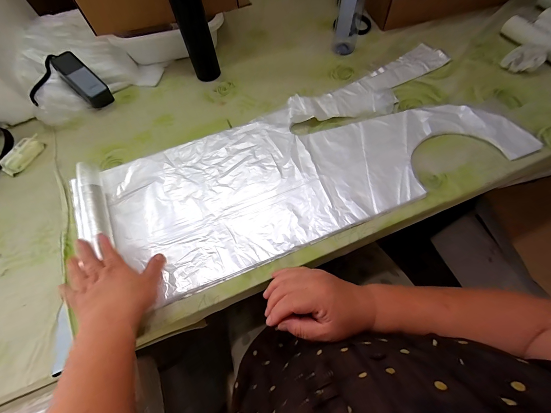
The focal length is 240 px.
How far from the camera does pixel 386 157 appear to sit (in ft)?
1.59

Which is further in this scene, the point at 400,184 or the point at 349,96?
the point at 349,96

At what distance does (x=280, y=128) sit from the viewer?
52.8 cm

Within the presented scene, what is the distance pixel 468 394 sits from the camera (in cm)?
18.6

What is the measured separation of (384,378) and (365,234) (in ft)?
0.78

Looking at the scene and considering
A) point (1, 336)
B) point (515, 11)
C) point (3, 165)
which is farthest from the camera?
point (515, 11)

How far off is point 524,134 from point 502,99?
9.4 centimetres

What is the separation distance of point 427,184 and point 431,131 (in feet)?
0.40

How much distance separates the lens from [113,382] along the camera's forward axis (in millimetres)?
254

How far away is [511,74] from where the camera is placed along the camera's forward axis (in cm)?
52.8

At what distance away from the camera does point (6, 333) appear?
0.39 metres

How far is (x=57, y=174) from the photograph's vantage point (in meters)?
0.51

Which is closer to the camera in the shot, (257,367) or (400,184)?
(257,367)

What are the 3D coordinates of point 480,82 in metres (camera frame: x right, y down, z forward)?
(0.433, -0.262, 0.521)

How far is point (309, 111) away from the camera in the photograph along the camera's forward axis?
1.704 ft

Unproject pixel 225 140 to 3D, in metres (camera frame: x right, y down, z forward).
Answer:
(-0.108, -0.143, 0.522)

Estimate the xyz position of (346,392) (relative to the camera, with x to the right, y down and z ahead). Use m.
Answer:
(0.063, 0.166, 0.221)

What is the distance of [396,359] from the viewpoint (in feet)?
0.77

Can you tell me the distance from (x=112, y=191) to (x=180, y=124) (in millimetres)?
205

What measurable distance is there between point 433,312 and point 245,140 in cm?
43.3

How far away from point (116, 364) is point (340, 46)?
76.4cm

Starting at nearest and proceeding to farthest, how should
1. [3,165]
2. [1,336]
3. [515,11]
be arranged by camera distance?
[1,336]
[3,165]
[515,11]

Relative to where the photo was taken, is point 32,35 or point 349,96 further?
point 32,35
